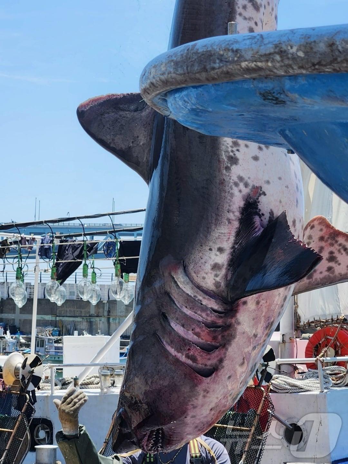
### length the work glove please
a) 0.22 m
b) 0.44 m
a) 0.22 m

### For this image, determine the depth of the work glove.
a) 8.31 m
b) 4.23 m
b) 4.23 m

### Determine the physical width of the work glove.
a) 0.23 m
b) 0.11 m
b) 0.11 m

